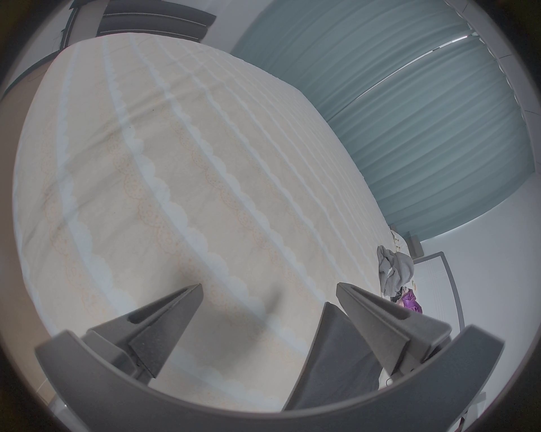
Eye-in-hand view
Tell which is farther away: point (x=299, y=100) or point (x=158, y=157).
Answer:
Point (x=299, y=100).
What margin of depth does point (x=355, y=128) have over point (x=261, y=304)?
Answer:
100.5 cm.
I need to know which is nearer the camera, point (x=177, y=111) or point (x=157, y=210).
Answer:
Point (x=157, y=210).
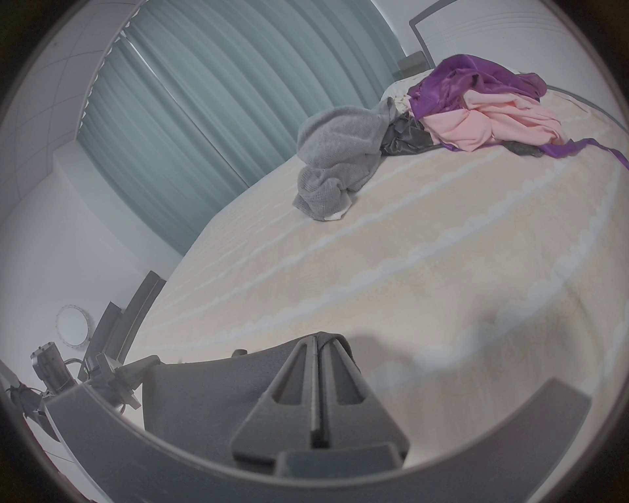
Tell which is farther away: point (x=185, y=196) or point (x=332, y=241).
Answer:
Point (x=185, y=196).
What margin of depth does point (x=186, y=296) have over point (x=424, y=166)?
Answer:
19.5 cm.
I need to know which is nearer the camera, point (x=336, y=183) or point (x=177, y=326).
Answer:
Point (x=336, y=183).
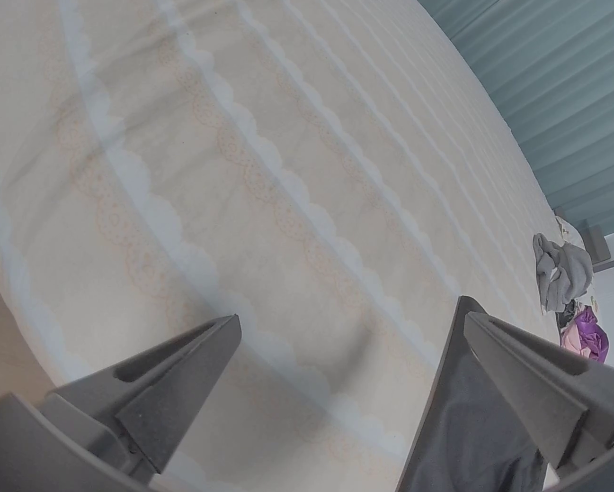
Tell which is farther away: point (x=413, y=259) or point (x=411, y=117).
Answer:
Point (x=411, y=117).
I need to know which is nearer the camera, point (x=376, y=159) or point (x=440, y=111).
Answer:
Point (x=376, y=159).
